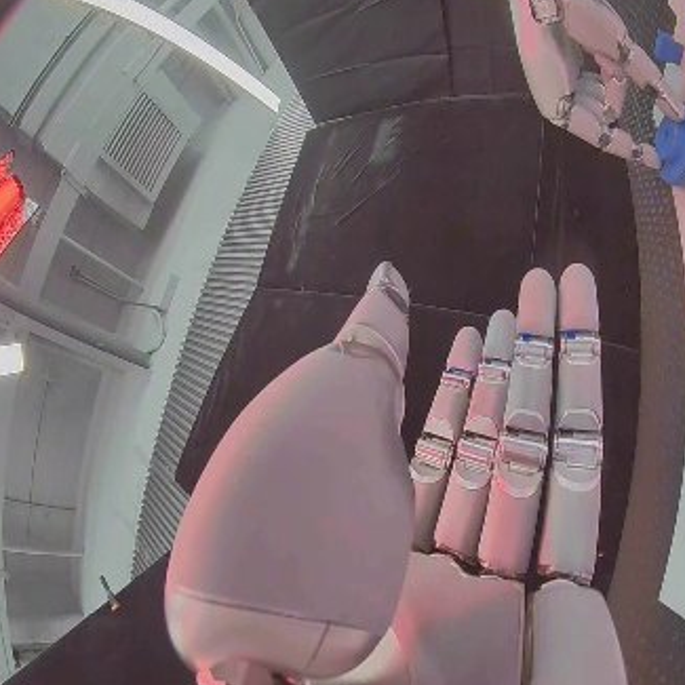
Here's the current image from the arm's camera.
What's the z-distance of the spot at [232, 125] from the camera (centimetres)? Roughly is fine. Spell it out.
One hundred seventy-nine centimetres
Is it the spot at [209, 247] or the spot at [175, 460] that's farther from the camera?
The spot at [209, 247]
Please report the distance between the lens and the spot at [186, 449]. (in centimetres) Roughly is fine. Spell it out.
One hundred eight centimetres
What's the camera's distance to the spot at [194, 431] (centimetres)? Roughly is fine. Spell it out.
One hundred eight centimetres
